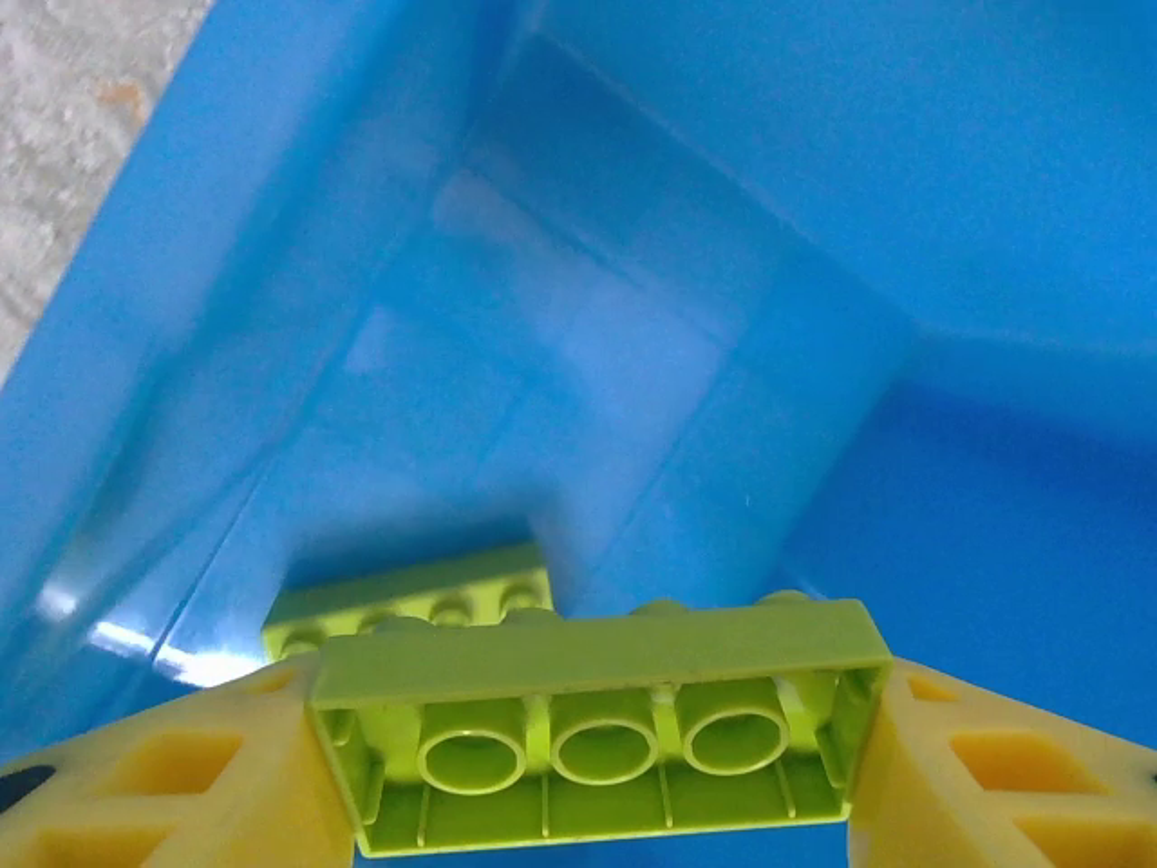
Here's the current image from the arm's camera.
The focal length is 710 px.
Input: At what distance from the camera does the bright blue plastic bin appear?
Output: roughly 7.0 inches
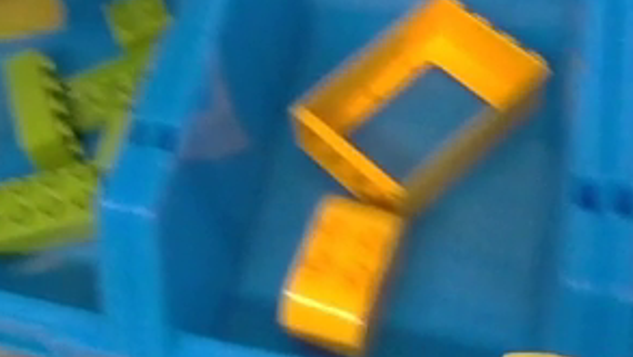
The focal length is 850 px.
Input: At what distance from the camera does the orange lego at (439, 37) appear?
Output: roughly 16.4 inches
